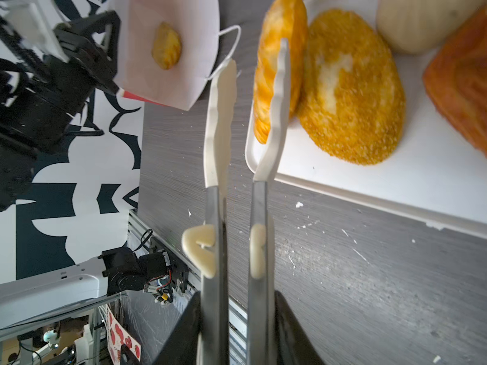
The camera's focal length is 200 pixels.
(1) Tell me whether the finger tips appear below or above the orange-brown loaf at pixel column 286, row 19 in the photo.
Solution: The finger tips appear below the orange-brown loaf at pixel column 286, row 19 in the photo.
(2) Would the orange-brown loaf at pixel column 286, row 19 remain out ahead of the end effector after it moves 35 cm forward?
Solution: No.
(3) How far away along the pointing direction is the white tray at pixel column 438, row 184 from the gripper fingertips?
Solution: That'd be 10.2 cm.
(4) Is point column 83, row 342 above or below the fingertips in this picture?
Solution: In the picture, point column 83, row 342 is below the fingertips.
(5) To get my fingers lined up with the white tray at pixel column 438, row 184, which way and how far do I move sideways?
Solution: Estimate: 18.4 cm right.
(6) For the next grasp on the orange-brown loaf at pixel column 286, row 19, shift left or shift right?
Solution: Right, as far as I can tell.
